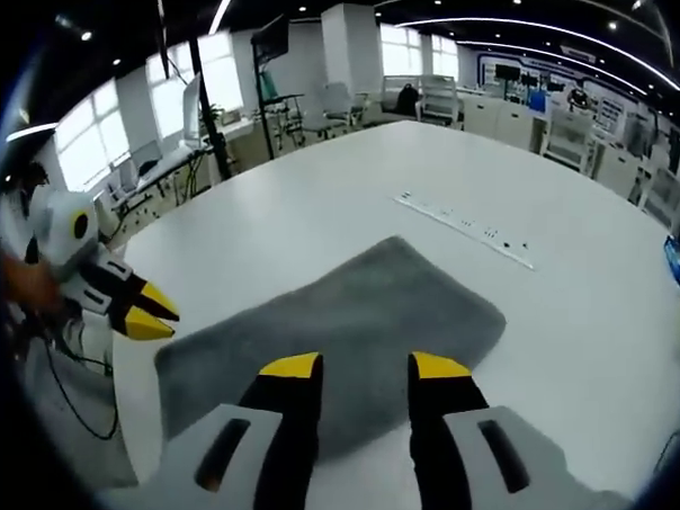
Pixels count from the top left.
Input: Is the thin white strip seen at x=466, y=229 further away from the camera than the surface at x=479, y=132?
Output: Nope.
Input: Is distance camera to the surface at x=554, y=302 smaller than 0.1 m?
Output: Nope.
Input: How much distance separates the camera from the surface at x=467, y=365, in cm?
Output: Approx. 18.1 cm.
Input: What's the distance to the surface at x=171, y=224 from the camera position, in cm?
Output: Approx. 50.8 cm.
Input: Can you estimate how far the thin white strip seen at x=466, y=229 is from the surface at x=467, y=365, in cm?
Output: Approx. 21.6 cm.
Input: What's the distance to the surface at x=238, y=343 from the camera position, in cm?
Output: Approx. 23.9 cm.
